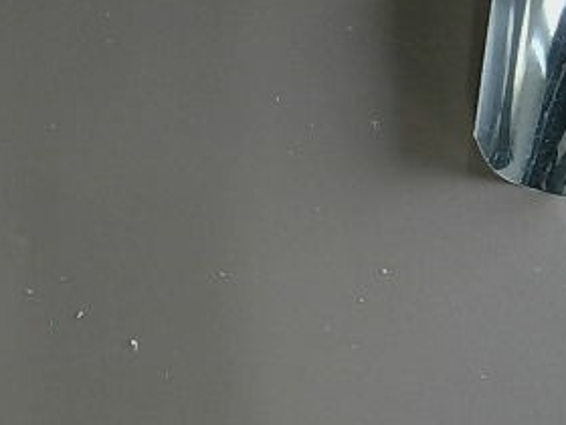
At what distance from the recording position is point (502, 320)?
0.404 m

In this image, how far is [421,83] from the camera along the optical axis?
397 mm

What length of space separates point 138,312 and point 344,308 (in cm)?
8.9

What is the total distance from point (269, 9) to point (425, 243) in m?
0.121

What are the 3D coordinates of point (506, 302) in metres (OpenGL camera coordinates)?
(0.095, -0.038, -0.403)

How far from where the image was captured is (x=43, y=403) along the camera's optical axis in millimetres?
418

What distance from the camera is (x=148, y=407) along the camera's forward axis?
41.5 cm

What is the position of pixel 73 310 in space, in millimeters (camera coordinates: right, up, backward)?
(-91, -42, -414)

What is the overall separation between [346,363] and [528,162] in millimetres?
115

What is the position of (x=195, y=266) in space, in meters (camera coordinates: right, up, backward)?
(-0.038, -0.023, -0.409)

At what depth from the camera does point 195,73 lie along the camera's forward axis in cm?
40.2

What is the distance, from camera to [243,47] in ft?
1.311

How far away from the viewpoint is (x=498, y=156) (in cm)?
38.4

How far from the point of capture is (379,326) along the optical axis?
1.335 feet

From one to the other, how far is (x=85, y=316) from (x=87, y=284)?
14 mm

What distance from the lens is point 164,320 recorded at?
1.351ft

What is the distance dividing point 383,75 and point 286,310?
0.109 meters

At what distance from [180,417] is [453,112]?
0.579 feet
